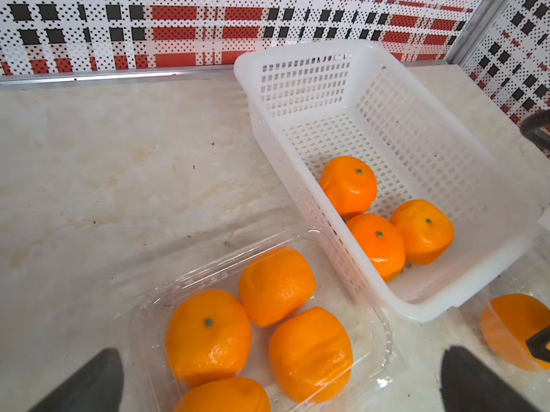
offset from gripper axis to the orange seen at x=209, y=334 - left: 2in; down: 5in
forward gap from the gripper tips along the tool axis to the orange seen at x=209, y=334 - 5in
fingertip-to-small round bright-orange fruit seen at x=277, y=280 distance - 8in
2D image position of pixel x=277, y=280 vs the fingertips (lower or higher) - higher
